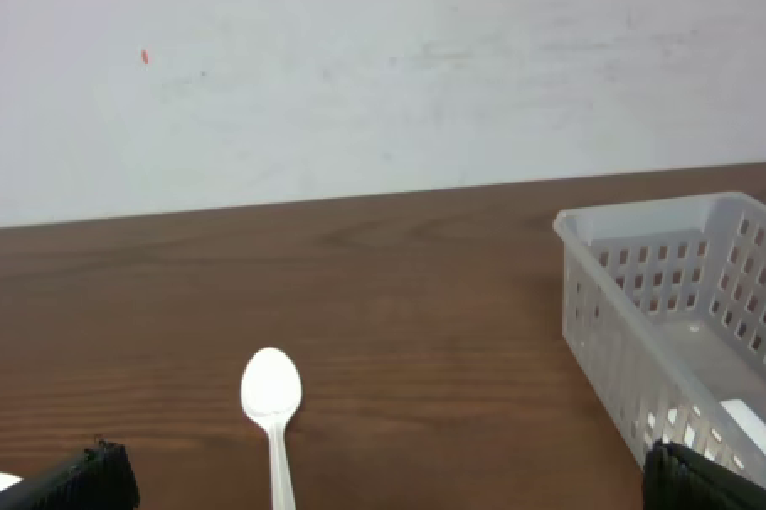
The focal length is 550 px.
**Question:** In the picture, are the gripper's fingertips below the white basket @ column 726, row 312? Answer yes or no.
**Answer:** Yes.

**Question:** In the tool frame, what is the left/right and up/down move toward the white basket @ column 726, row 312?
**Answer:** Right: 0.227 metres and down: 0.104 metres.

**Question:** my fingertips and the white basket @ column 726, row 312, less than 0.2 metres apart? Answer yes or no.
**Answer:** No.

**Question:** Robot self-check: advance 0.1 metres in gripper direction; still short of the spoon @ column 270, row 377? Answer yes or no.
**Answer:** Yes.

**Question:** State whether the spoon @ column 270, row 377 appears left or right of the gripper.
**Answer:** Left.

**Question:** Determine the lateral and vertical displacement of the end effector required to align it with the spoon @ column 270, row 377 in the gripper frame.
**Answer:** Left: 0.072 metres and down: 0.143 metres.

